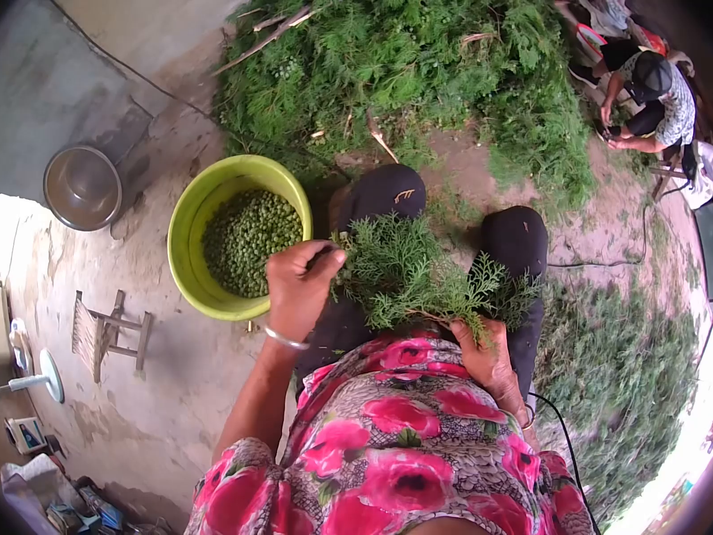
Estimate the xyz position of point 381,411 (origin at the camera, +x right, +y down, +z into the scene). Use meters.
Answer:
(0.023, 0.128, 0.221)

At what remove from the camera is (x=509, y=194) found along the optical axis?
82.5 cm

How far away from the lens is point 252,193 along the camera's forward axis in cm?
83.2

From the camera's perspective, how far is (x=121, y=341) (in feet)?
2.84

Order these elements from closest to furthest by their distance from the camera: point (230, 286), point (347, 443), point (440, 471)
point (440, 471) → point (347, 443) → point (230, 286)

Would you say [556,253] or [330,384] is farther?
[556,253]

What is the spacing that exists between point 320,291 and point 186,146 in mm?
1054

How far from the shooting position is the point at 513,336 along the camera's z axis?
361 millimetres

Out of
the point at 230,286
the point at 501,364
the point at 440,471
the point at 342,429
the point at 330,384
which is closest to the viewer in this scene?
the point at 440,471

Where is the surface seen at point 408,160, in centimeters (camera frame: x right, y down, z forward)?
(17.4, -35.2, 84.4)

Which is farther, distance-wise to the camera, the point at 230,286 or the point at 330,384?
the point at 230,286

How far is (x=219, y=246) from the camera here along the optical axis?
0.81 metres

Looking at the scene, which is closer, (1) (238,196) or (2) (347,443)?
(2) (347,443)

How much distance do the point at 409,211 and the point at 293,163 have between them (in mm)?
618

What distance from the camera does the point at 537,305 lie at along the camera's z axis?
366 mm

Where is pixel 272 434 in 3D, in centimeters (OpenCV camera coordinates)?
(-10.6, 21.9, 29.7)

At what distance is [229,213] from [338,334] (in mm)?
641

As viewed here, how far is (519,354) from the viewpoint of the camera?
35.8cm

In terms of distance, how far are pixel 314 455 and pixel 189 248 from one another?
0.78 m

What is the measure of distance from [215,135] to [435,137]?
848 mm

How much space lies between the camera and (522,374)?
0.36 m

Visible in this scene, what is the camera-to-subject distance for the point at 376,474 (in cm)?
16.1

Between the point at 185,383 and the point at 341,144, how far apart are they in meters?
1.06
